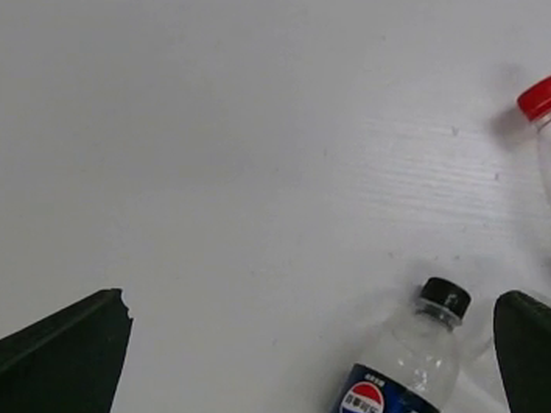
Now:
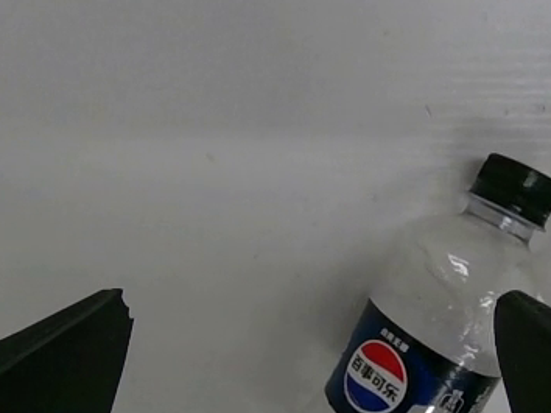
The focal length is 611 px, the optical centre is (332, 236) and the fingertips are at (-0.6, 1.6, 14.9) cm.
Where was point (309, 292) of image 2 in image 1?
[305, 370]
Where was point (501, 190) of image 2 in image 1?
[438, 298]
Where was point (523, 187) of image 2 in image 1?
[449, 298]
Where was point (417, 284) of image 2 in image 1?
[389, 348]
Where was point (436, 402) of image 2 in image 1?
out of view
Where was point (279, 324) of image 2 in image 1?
[284, 391]
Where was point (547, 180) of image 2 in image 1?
[463, 293]
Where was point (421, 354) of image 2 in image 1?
[392, 386]
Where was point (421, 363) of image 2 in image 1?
[392, 392]
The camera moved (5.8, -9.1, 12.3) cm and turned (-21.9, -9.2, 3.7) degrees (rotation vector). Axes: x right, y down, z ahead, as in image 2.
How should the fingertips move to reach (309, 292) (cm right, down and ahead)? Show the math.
In image 1: (305, 370)
Lens distortion: small
With the camera's turn undone = (305, 370) rotated by (21.9, 9.2, -3.7) degrees = (405, 131)
Disparity in y = 131 − 292 = -161 px
Pixels from centre = 131 − 236 = -105 px
Depth = (focal length × move down − pixels from centre × move ahead) / disparity = (611 × (-9.1) − (-105) × 12.3) / (-161) = (-5560.1 − (-1291.5)) / (-161) = -4268.6 / (-161) = 26.5 cm
Right of the camera = (x − centre x) × depth / focal length = (309 − 332) × 26.5 / 611 = -1.0 cm
Down from the camera = (y − centre y) × depth / focal length = (292 − 236) × 26.5 / 611 = 2.4 cm
From the fingertips = (right, down, depth) − fingertips = (-1.0, 2.4, 26.5) − (-0.6, 1.6, 14.9) = (-0.4, 0.8, 11.6) cm
Between the fingers? no
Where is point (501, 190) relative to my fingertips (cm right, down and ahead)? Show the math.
In image 1: (438, 298)
Lens distortion: small
With the camera's turn undone = (438, 298) rotated by (21.9, 9.2, -3.7) degrees = (546, 45)
Disparity in y = 45 − 190 = -145 px
Pixels from centre = 45 − 236 = -191 px
Depth = (focal length × move down − pixels from centre × move ahead) / disparity = (611 × (-9.1) − (-191) × 12.3) / (-145) = (-5560.1 − (-2349.3)) / (-145) = -3210.8 / (-145) = 22.1 cm
Right of the camera = (x − centre x) × depth / focal length = (501 − 332) × 22.1 / 611 = 6.1 cm
Down from the camera = (y − centre y) × depth / focal length = (190 − 236) × 22.1 / 611 = -1.7 cm
From the fingertips = (right, down, depth) − fingertips = (6.1, -1.7, 22.1) − (-0.6, 1.6, 14.9) = (6.7, -3.3, 7.2) cm
Between the fingers? no
